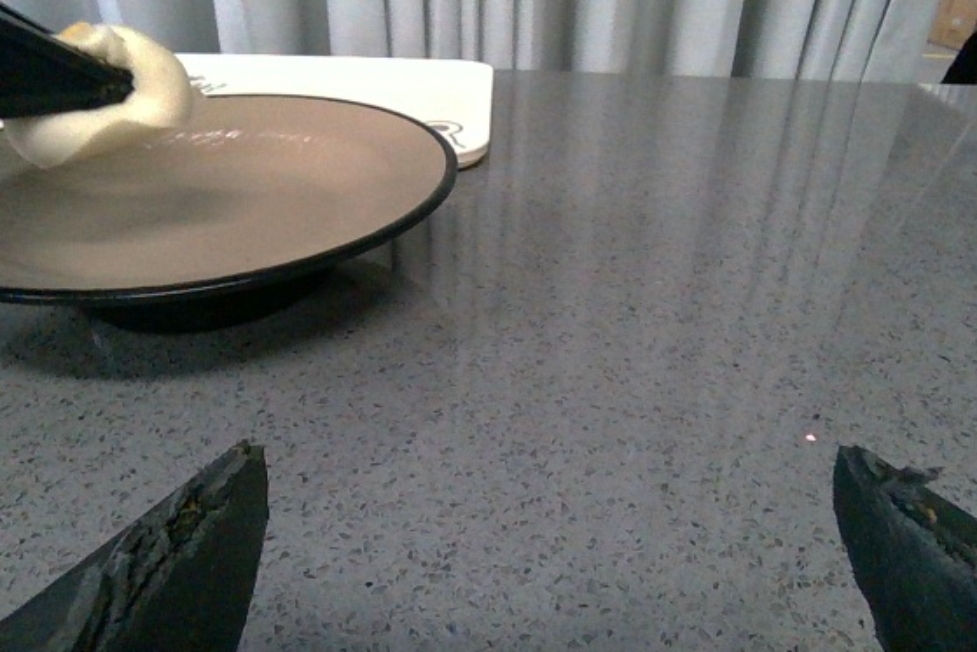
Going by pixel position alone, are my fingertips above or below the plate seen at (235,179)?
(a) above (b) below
b
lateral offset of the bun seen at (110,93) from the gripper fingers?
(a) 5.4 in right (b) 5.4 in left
b
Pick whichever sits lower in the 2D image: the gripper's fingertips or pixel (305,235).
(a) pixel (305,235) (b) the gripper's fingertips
b
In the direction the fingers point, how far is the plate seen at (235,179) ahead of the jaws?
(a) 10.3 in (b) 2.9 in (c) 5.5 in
a
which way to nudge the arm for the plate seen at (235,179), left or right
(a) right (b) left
b
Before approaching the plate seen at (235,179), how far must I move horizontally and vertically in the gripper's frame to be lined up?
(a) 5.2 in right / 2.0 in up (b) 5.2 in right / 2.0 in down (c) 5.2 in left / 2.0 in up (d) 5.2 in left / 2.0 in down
d
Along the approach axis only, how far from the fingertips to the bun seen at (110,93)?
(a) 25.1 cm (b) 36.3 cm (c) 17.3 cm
c
